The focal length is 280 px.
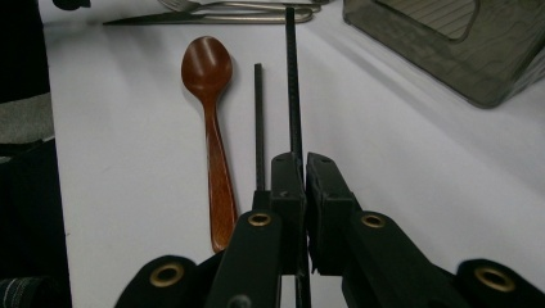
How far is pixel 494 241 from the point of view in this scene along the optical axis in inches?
5.16

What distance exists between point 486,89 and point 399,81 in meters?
0.052

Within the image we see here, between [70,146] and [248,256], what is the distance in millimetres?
215

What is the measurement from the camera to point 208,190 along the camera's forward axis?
0.539 ft

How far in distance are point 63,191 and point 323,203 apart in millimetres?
191

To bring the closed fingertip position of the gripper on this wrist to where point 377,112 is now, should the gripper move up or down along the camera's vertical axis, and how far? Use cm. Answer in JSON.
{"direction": "up", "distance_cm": 3.4}

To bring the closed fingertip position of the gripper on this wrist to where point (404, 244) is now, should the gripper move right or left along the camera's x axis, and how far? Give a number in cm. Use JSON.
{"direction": "right", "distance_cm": 1.9}

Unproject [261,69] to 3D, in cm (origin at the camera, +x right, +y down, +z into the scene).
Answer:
(-0.9, -6.8, 22.5)

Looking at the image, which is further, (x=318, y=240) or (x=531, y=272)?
(x=531, y=272)

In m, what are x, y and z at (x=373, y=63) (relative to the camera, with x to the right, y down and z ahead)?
(0.078, -0.070, 0.216)

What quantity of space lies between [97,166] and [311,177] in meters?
0.172

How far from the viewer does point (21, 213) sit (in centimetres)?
26.2

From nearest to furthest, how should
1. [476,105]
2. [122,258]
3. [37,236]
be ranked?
[122,258]
[476,105]
[37,236]

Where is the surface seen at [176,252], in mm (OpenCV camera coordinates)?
(-51, 53, 150)

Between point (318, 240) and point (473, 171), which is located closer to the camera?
point (318, 240)

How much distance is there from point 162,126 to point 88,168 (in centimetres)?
5.8

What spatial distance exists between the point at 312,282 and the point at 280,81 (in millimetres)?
150

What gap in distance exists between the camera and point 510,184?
146 millimetres

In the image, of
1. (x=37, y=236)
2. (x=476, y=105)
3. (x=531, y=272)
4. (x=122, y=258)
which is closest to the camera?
(x=531, y=272)

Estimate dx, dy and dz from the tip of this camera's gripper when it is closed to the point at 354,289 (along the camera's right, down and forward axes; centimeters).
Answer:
(1.1, 2.6, -4.7)

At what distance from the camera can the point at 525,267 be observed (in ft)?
0.398

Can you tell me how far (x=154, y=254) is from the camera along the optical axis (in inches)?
5.96

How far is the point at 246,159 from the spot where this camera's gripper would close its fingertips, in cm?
7.2

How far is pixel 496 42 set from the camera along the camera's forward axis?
15.1cm

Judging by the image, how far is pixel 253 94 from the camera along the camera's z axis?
0.214 m

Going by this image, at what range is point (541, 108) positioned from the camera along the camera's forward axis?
171 mm

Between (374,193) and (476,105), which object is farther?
(476,105)
